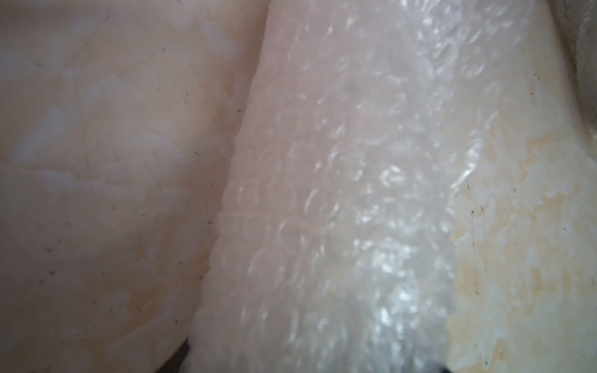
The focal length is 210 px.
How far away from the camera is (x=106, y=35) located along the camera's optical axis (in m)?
0.099

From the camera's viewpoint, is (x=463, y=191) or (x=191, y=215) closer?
(x=191, y=215)

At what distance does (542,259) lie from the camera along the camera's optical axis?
0.173 m

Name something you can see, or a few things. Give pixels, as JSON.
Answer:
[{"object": "roll", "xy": [355, 210]}]

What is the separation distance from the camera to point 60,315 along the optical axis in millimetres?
81

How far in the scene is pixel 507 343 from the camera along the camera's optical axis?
0.149m

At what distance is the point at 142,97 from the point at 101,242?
0.208ft

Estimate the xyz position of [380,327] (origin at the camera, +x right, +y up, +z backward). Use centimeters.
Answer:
(2.6, -4.4, -6.9)

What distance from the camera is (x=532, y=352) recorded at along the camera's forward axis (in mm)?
156

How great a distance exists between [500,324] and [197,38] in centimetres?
26.2

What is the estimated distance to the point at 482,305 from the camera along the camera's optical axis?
0.146m

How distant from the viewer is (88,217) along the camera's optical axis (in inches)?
3.44

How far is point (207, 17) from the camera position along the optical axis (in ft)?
0.372

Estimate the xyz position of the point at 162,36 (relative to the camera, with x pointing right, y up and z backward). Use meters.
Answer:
(-0.070, 0.070, -0.106)

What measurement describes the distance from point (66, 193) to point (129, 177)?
0.023 metres

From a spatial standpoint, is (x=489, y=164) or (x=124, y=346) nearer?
(x=124, y=346)

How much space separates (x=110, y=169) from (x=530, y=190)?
0.297 meters

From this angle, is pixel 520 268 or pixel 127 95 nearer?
pixel 127 95
